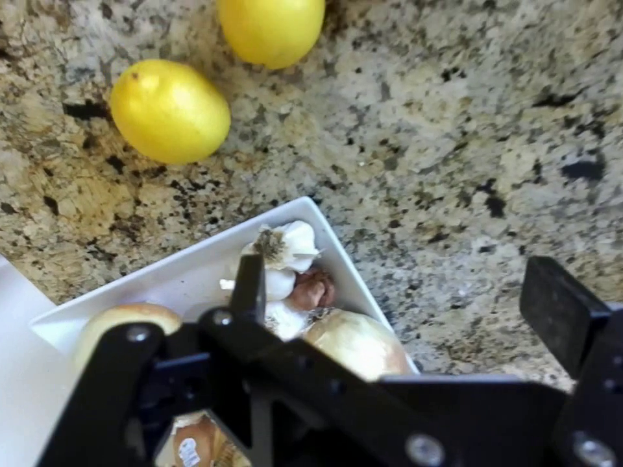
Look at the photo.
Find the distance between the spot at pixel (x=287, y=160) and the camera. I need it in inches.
13.7in.
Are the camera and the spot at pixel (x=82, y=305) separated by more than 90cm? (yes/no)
No.
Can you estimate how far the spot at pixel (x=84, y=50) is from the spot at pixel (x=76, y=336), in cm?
24.2cm.
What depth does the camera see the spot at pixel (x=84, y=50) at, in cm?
30.2cm.
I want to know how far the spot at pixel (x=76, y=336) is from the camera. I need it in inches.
16.2in.
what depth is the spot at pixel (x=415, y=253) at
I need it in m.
0.400m.
